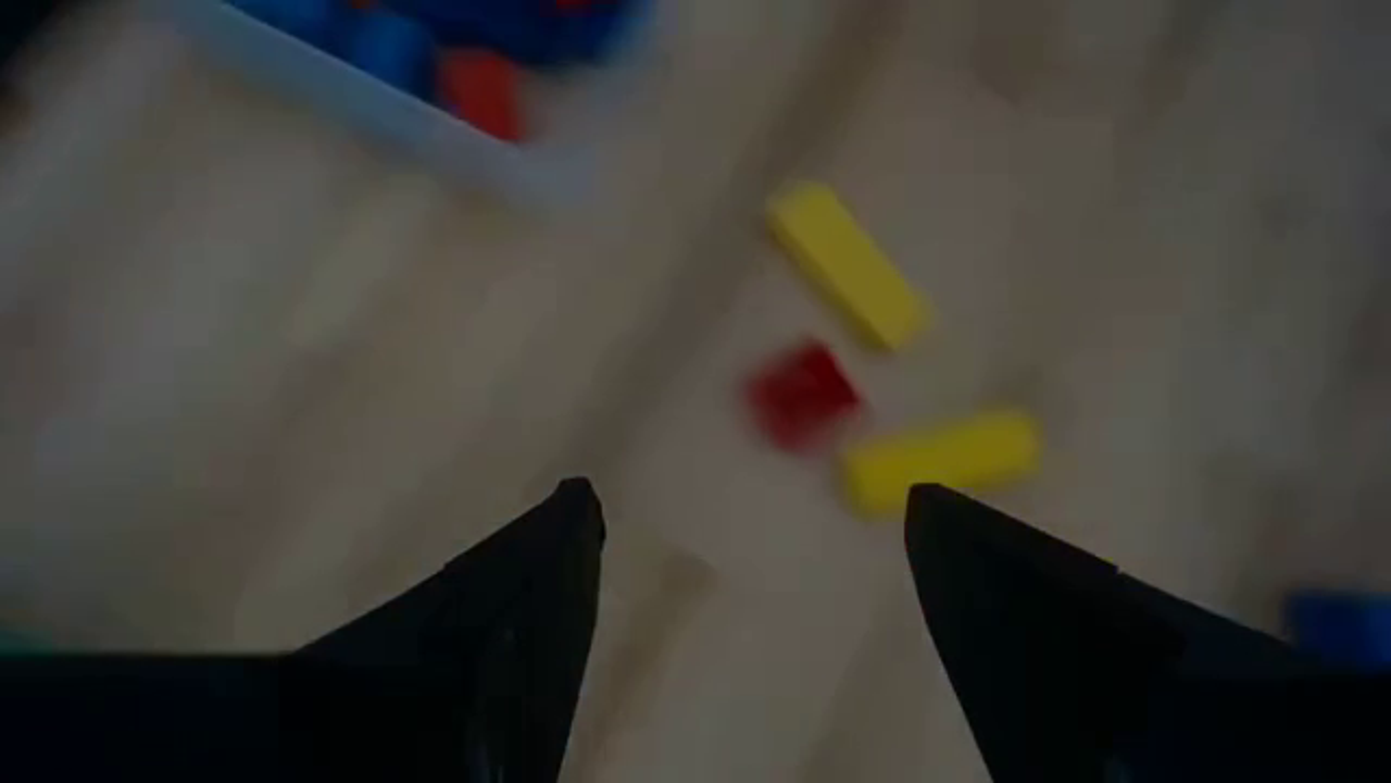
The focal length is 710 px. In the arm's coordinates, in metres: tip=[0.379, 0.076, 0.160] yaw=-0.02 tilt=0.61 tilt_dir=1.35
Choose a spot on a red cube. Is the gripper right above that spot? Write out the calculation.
Red cube: at (803, 392)
Going straight down, the gripper lands at: (671, 551)
Gap right in the image ≈ 0.044 m
Gap up in the image ≈ 0.055 m
Image right, in the arm's axes = (cos(yaw), sin(yaw)) = (cos(-0.02), sin(-0.02)) = (1.000, -0.020)
Image up, in the arm's axes = (-sin(yaw), cos(yaw)) = (0.020, 1.000)
Move = gap right × image right + gap up × image up = 0.044 × (1.000, -0.020) + 0.055 × (0.020, 1.000) = (0.045, 0.054) m
Goal = tip + move = (0.379, 0.076) + (0.045, 0.054) = (0.424, 0.130) m
Length of the move = √(0.045² + 0.054²) = 0.070 m
Lined up (within 0.02 m)? 0.070 ≥ 0.02, so no
